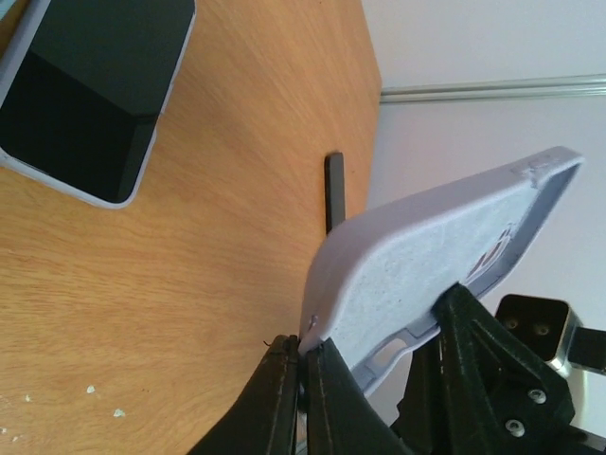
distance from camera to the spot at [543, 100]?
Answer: roughly 74.2 cm
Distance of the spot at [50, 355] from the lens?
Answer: roughly 17.8 cm
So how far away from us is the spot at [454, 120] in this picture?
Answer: roughly 79.6 cm
